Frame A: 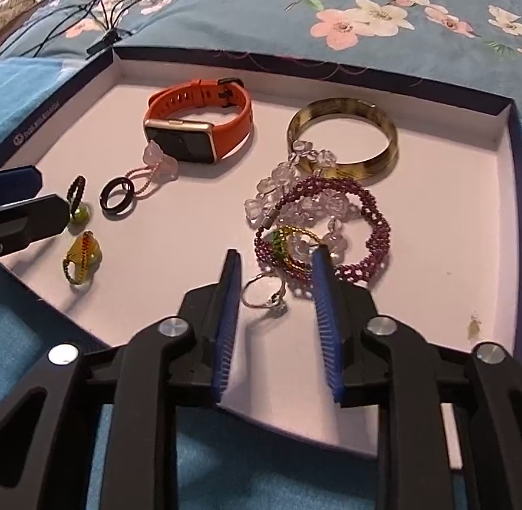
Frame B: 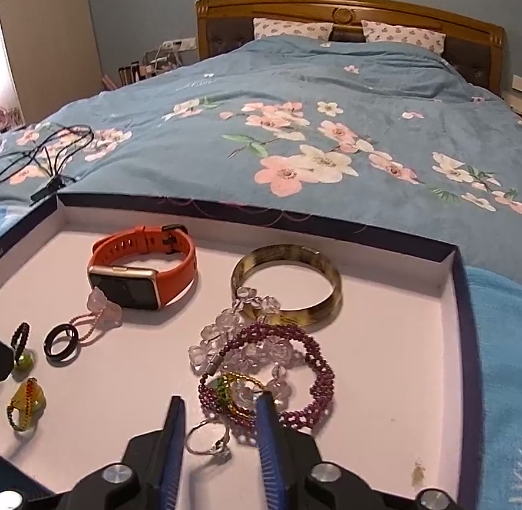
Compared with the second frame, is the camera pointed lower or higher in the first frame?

Lower

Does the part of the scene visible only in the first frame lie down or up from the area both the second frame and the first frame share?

Down

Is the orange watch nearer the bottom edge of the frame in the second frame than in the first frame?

Yes

